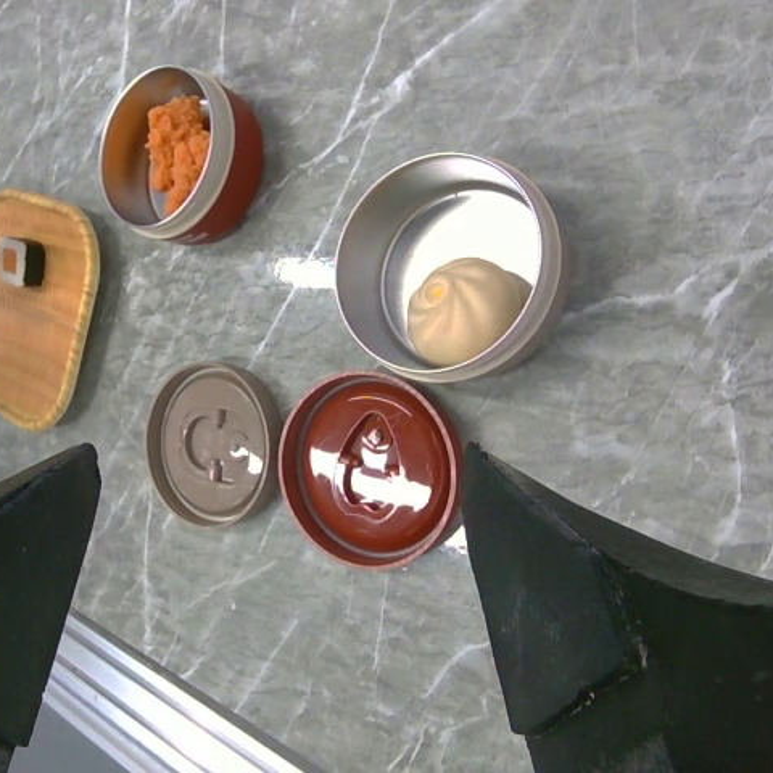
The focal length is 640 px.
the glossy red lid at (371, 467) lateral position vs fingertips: 0.048 m right
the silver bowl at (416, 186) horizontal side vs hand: Right
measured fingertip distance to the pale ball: 0.186 m
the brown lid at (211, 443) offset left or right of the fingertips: 0.059 m left
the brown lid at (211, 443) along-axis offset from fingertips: 0.177 m
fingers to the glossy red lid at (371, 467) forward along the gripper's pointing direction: 0.125 m
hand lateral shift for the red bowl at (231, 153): 0.040 m left
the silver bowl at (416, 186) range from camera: 0.340 m
